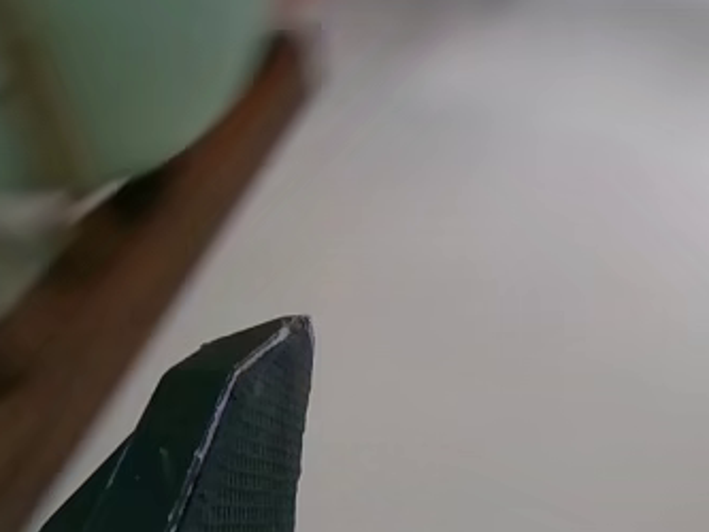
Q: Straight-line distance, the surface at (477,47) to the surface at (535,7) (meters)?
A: 0.037 meters
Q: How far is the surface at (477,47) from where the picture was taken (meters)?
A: 0.296 meters
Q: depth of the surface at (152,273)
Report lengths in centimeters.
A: 21.1 centimeters
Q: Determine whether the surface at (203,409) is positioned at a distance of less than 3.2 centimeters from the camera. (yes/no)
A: no
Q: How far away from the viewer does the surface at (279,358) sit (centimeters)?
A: 9.3 centimeters
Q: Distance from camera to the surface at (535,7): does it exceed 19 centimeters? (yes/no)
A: yes
